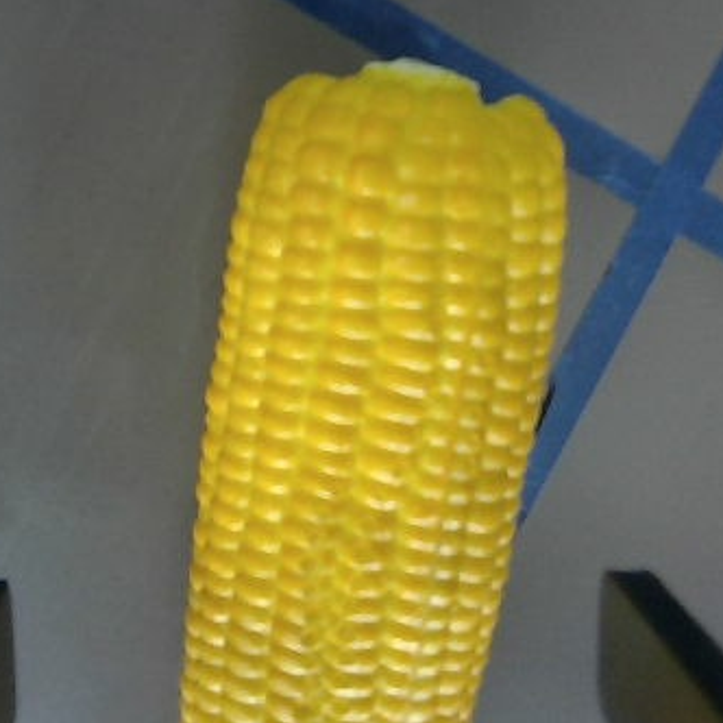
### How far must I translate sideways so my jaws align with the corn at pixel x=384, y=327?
0.4in right.

